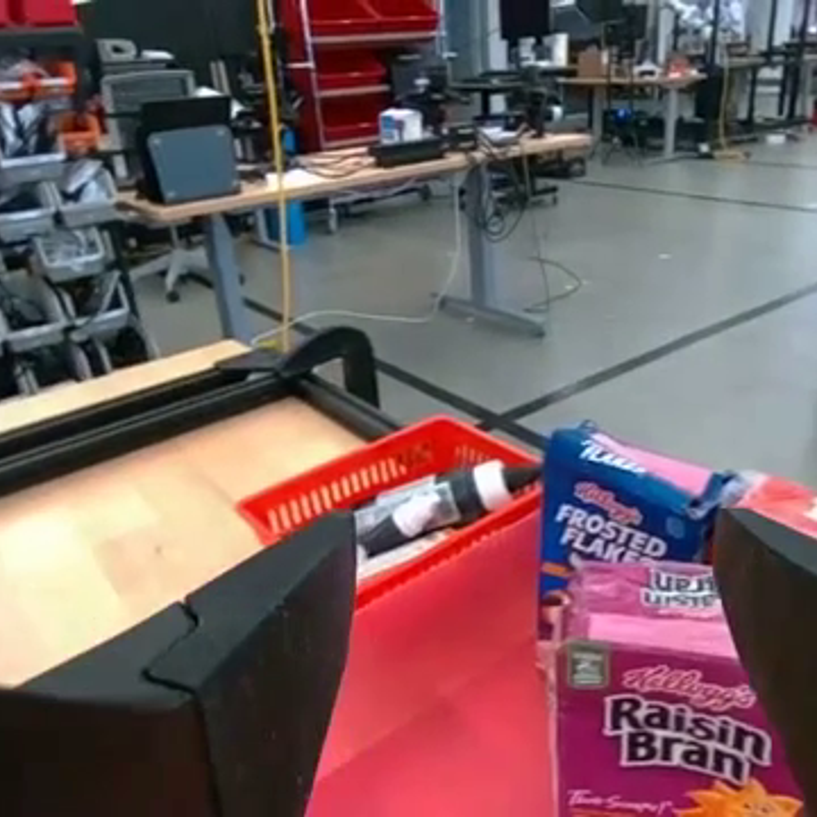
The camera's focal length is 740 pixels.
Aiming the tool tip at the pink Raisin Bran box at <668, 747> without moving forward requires 2 inches right and 4 inches down.
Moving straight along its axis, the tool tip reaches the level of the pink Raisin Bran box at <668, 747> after 3 inches.
